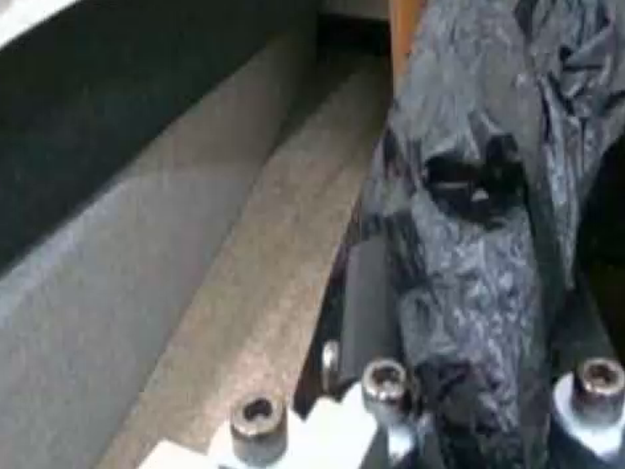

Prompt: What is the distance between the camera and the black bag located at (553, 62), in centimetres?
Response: approximately 10.7 cm

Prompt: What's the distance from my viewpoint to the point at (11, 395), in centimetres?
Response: approximately 47.8 cm

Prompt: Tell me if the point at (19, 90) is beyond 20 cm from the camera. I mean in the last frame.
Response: yes

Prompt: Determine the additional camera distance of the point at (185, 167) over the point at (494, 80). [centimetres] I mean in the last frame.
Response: approximately 57.7 cm

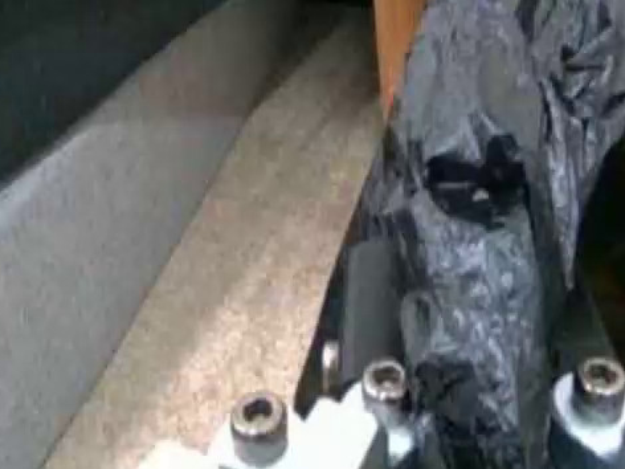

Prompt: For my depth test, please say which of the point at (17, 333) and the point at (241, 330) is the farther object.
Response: the point at (241, 330)

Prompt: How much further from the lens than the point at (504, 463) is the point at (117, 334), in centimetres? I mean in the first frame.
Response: approximately 50.2 cm

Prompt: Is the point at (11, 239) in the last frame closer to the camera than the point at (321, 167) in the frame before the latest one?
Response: yes

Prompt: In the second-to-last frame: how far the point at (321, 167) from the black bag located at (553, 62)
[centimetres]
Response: approximately 81.8 cm

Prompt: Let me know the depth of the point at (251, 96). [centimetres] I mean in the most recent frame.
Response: approximately 91.4 cm

